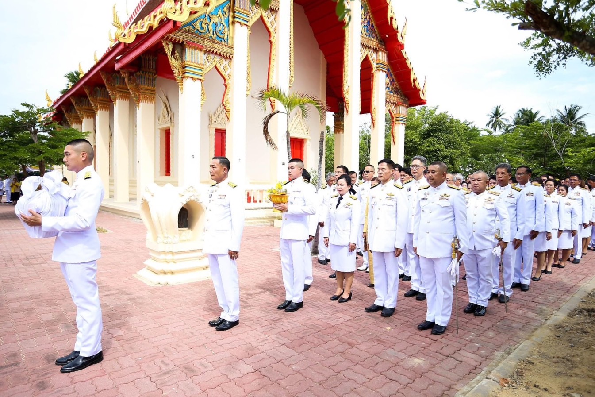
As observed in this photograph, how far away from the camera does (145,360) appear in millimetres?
3291

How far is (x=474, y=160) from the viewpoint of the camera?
91.0 ft

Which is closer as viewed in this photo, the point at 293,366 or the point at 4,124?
the point at 293,366

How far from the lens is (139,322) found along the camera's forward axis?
13.6ft

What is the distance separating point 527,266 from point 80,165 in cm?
629

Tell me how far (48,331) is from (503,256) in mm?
5835

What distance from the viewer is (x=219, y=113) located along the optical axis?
13.9 m

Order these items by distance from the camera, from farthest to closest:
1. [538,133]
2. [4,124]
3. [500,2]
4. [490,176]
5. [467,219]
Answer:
[538,133] → [4,124] → [490,176] → [467,219] → [500,2]

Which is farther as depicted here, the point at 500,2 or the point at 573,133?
the point at 573,133

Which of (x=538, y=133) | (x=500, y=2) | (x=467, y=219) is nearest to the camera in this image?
(x=500, y=2)

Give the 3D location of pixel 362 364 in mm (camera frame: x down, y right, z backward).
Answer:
(1470, 572, -3312)

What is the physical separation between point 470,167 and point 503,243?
81.1ft

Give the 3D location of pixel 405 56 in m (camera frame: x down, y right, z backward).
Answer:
(-5.62, 4.29, -14.80)

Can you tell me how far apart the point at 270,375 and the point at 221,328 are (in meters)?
1.04

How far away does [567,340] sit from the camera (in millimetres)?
3990

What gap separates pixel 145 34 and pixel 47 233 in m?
9.24

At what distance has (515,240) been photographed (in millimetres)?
5488

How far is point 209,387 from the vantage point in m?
2.89

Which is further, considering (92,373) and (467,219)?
(467,219)

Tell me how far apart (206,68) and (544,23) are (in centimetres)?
963

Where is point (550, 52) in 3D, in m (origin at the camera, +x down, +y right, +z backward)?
(-1.83, 3.16, -4.68)

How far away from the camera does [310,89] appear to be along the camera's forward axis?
16391mm

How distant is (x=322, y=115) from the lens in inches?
386
